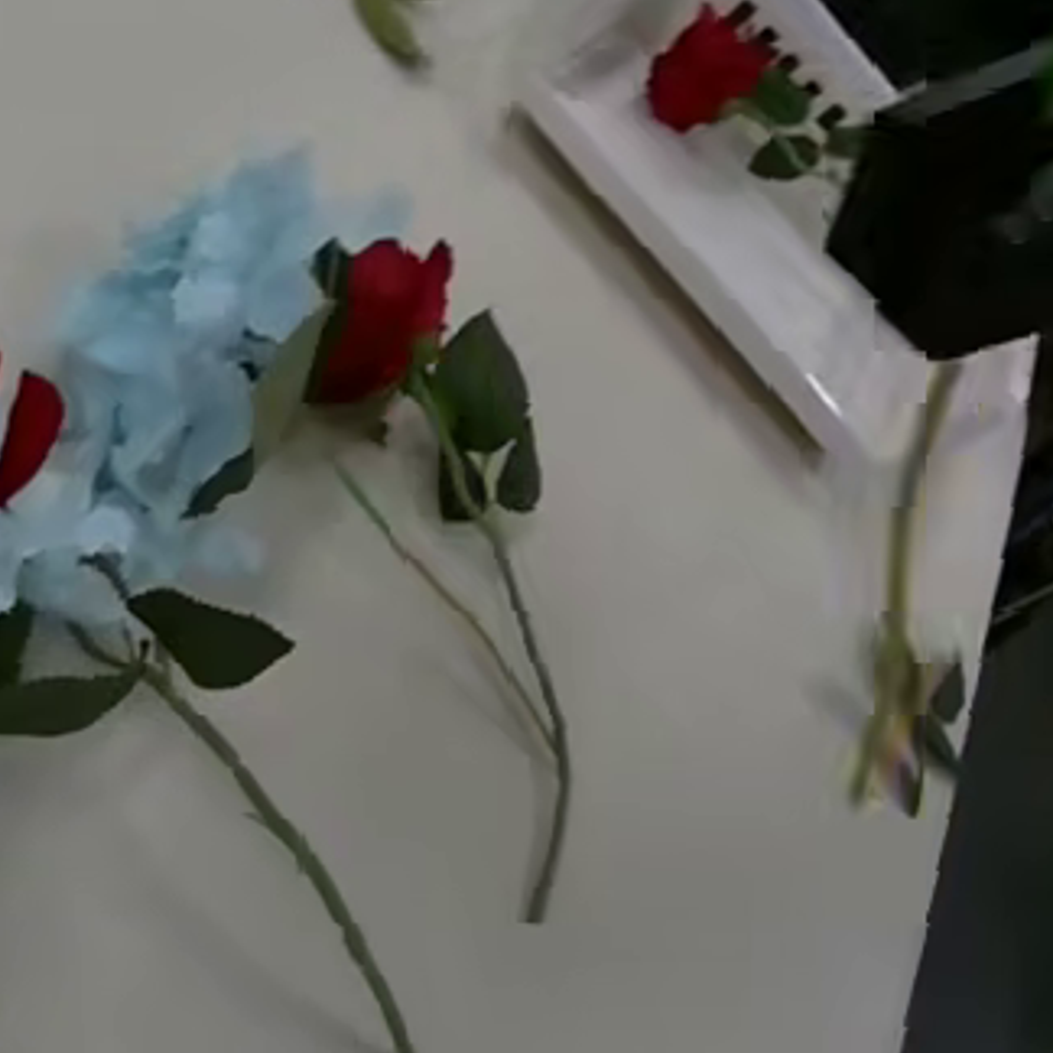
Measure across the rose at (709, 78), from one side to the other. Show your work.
Actual span ≈ 5.7 cm
Opposite edges: (673, 44), (735, 102)
Apparent span = √((735 - 673)² + (102 - 44)²) = 85 px
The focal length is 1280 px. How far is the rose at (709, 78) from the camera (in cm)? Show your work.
Depth = focal length × actual span / apparent span = 1280 × 5.7 / 85 = 85.8 cm
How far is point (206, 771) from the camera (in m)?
0.441
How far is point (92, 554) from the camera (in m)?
0.363
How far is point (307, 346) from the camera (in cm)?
42.0
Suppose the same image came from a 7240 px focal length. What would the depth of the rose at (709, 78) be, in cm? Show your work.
Depth = focal length × actual span / apparent span = 7240 × 5.7 / 85 = 485.5 cm
